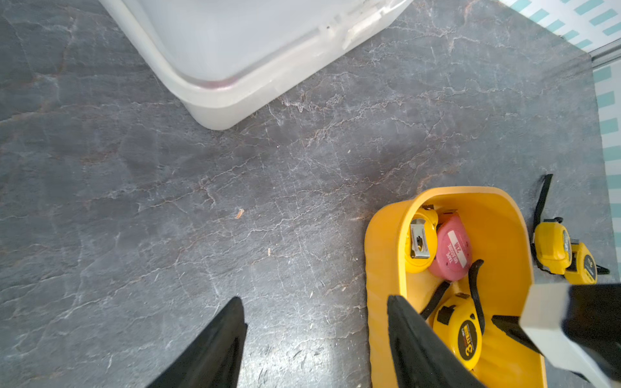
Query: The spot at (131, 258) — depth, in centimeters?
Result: 15.1 cm
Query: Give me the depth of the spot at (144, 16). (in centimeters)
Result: 8.9 cm
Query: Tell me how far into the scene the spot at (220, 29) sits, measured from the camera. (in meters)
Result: 0.081 m
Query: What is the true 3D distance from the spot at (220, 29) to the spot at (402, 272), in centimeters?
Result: 16.5 cm
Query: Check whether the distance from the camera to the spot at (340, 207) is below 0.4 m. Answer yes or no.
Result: Yes
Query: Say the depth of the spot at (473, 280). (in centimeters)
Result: 24.3 cm
